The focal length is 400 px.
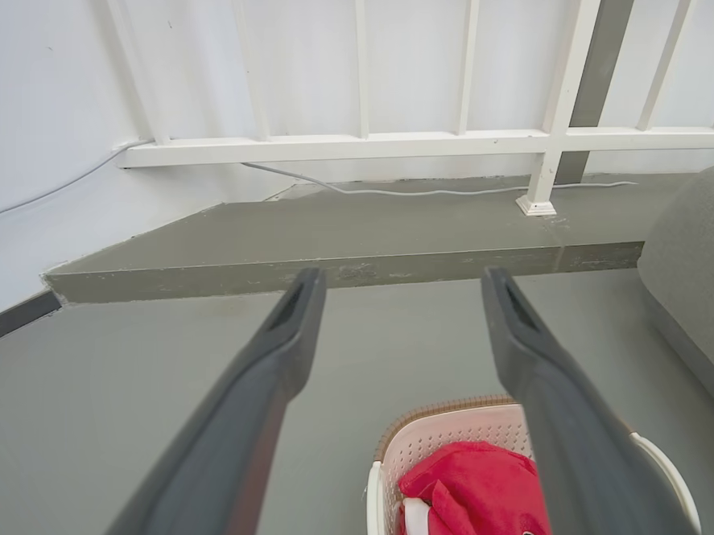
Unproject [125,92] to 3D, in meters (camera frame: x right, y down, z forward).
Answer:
(-0.409, -0.312, 0.714)

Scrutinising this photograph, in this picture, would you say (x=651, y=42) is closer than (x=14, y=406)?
No

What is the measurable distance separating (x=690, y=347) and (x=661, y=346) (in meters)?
0.105

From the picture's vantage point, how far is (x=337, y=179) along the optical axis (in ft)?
3.466

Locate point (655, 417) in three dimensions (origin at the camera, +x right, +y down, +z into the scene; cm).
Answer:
(44.5, 22.6, 54.9)

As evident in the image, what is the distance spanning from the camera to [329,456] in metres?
0.548

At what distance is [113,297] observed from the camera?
2.640 feet

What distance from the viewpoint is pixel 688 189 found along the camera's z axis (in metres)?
0.536

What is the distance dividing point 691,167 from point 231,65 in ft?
4.058

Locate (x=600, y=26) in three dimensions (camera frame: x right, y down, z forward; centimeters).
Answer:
(53.1, -52.9, 79.6)

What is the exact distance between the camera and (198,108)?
827 millimetres

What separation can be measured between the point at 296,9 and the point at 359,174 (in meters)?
0.397

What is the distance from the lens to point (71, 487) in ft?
1.756

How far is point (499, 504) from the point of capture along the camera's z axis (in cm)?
38.2

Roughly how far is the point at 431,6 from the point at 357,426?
0.854 m

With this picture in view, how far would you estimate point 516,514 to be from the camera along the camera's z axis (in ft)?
1.221

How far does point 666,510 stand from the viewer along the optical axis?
0.166ft

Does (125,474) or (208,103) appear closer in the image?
(125,474)

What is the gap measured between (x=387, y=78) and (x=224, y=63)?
358 millimetres

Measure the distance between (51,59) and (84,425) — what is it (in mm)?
564
